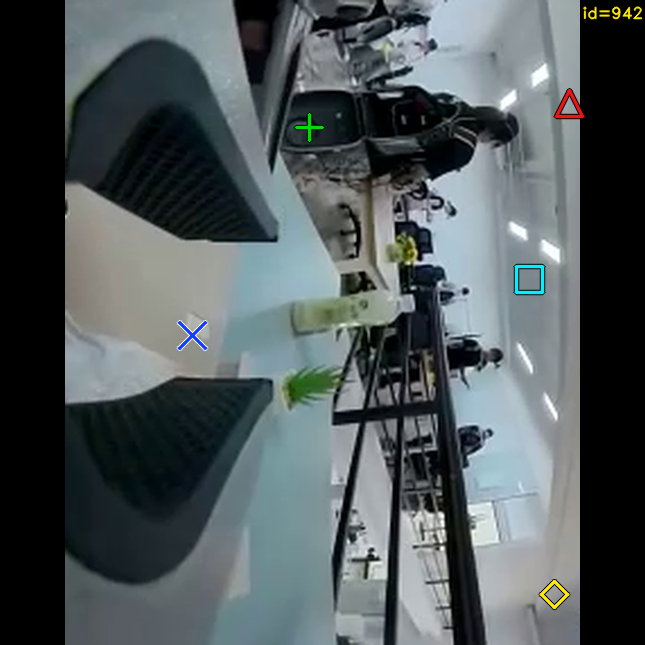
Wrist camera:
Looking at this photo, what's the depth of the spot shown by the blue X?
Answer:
Somewhere near 1.3 feet.
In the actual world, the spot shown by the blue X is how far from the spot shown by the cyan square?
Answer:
Around 17.3 feet.
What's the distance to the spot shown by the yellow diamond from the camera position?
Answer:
14.1 feet.
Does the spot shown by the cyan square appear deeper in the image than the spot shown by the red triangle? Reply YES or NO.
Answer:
YES
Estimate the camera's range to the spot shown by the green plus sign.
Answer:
The camera is 5.2 feet from the spot shown by the green plus sign.
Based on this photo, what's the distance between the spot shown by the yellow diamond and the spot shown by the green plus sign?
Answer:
Close to 25.1 feet.
